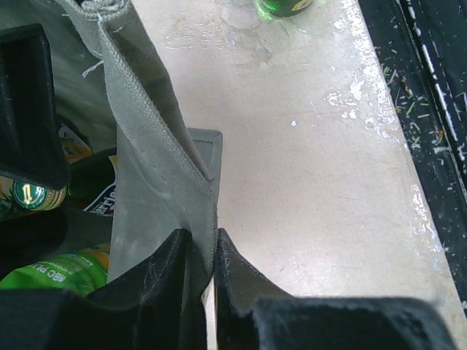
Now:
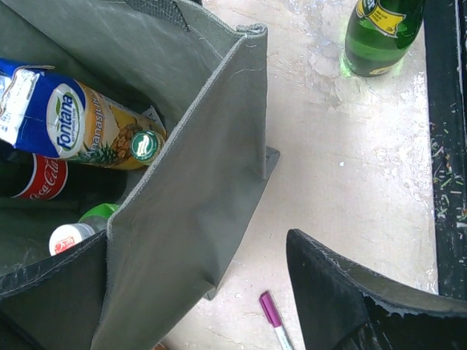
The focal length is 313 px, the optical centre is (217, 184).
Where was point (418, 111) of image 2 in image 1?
[358, 38]
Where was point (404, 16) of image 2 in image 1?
out of view
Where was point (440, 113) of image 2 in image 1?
[382, 33]
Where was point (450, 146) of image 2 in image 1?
[403, 66]
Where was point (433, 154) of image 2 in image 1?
[388, 82]
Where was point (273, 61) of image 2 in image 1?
[182, 29]
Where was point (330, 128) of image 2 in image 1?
[269, 87]
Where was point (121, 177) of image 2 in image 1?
[59, 217]
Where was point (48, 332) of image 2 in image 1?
on the gripper
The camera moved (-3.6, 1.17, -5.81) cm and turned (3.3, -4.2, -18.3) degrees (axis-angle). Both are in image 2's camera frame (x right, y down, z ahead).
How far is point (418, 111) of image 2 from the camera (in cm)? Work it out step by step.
Match in image 1: (358, 38)
Lens distortion: small
Without the rotation = (358, 38) rotated by (-3.3, 4.2, 18.3) degrees = (420, 109)
Disparity in x = 420 - 418 = 2 px, too small to triangulate
Depth ≈ 36.6 cm
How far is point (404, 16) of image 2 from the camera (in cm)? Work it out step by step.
Match in image 1: out of view, so can't triangulate
Depth ≈ 27.1 cm
